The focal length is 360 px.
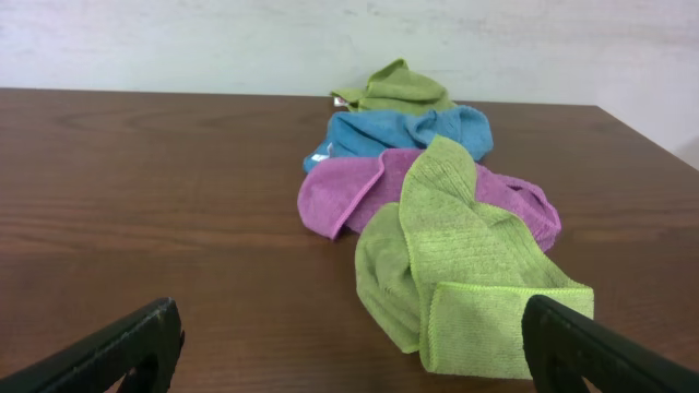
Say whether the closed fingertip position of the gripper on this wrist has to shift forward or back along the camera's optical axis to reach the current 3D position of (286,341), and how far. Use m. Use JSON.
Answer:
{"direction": "forward", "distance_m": 0.159}

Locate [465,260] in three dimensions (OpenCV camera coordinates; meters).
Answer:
(0.090, 0.049, 0.266)

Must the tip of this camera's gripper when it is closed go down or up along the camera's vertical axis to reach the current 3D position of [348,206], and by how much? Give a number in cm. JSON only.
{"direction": "up", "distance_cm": 2.4}

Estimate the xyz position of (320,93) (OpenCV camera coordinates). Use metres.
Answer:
(-0.044, -0.172, 0.602)

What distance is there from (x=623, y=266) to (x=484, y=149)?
191 millimetres

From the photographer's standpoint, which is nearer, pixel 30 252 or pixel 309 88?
pixel 30 252

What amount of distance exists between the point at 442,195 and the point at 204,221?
0.226 meters

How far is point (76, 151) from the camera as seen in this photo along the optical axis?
42.2cm

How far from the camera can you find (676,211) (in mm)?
410

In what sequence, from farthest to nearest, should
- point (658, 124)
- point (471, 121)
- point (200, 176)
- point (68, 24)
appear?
point (658, 124) → point (68, 24) → point (471, 121) → point (200, 176)

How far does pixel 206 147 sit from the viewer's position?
1.473ft

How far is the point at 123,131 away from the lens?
1.531 ft

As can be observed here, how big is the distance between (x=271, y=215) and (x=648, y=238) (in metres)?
0.395

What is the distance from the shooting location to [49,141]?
1.428ft

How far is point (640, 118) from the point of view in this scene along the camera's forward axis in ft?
2.188

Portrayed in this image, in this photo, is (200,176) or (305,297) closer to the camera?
(305,297)

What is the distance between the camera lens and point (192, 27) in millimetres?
533

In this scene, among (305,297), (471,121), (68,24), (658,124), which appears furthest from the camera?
(658,124)

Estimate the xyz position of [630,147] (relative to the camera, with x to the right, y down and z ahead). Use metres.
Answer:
(0.430, -0.071, 0.531)

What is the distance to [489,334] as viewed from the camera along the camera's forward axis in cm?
23.1

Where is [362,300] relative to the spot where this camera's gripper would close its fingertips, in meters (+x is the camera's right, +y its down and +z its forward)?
(0.012, 0.047, 0.179)

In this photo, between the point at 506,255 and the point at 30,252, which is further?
the point at 30,252

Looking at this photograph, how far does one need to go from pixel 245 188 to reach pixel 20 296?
202 millimetres

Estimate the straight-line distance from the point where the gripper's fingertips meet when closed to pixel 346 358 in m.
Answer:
0.172

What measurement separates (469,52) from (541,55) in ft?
0.405

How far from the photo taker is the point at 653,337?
276 mm

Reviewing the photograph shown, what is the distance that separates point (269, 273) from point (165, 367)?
21.4 cm
